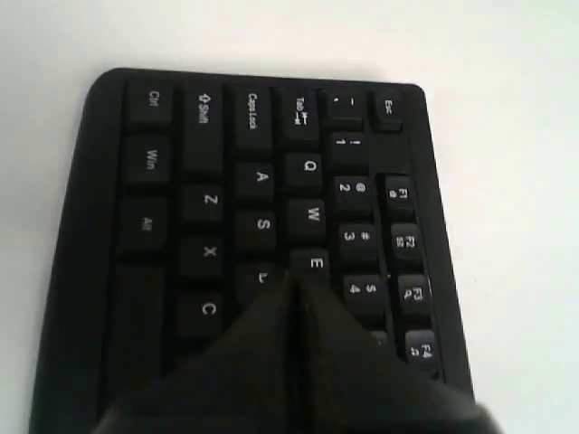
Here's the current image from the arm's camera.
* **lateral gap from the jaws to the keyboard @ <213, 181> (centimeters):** left: 2.9
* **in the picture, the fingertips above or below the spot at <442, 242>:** below
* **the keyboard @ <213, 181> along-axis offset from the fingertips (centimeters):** 5.6
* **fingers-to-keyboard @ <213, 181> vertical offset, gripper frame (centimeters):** up: 2.2
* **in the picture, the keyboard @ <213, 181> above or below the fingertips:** above
